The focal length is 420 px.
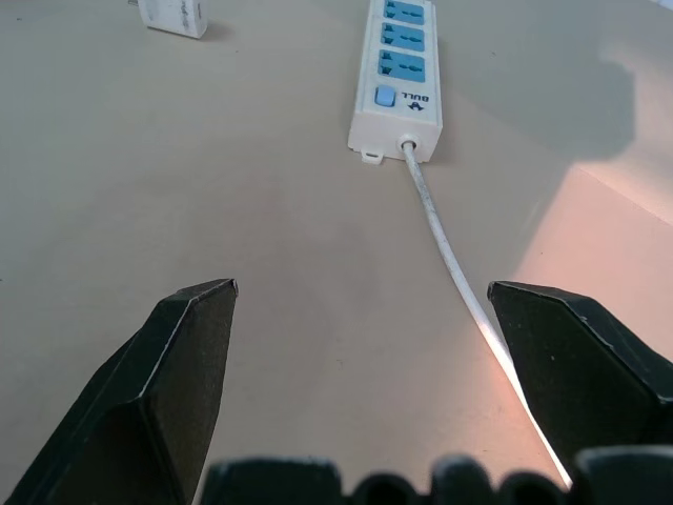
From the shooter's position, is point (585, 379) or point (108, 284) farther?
point (108, 284)

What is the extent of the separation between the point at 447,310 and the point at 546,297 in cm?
16.1

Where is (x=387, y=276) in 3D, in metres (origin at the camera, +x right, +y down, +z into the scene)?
(0.033, 0.014, 0.242)

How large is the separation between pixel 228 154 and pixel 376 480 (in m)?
0.253

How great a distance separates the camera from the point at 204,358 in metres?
0.079

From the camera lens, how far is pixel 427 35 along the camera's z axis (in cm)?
32.0

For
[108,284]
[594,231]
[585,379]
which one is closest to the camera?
[585,379]

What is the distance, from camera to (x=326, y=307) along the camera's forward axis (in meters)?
0.223

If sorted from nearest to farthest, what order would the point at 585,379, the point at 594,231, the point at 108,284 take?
the point at 585,379
the point at 108,284
the point at 594,231

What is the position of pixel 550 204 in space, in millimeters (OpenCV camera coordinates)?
(161, -34, 302)

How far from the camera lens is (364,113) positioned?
0.259m

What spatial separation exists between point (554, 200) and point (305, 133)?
191 millimetres

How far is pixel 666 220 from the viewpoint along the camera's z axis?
321 mm

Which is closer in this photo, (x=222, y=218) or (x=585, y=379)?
(x=585, y=379)

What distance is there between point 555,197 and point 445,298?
140 millimetres

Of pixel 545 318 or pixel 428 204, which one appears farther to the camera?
pixel 428 204

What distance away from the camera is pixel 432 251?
25.8cm

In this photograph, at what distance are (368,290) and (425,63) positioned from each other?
0.176 metres

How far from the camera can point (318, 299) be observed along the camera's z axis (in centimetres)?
22.5

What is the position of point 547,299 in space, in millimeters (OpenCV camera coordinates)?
(41, 9, 79)

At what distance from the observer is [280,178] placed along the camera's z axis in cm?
27.2

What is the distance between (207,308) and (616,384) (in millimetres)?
71

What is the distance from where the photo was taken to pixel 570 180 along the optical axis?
0.323 meters
